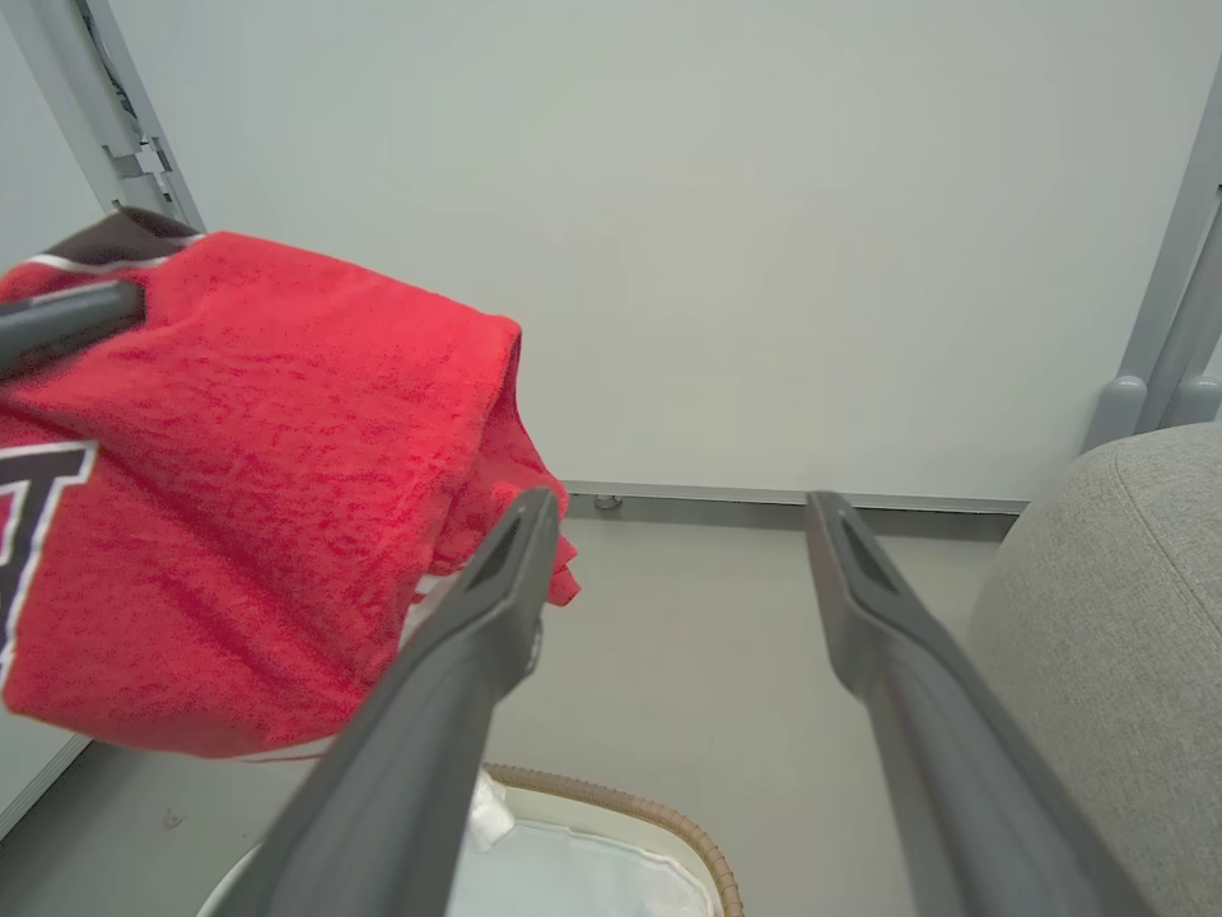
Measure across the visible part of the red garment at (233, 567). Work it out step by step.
Physical size ≈ 14.0 cm
Opposite edges: (189, 752), (309, 252)
Size in the image = √((309 - 189)² + (752 - 252)²) = 514 px
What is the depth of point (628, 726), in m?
0.587
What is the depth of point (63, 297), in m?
0.145
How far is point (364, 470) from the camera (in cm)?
16.7
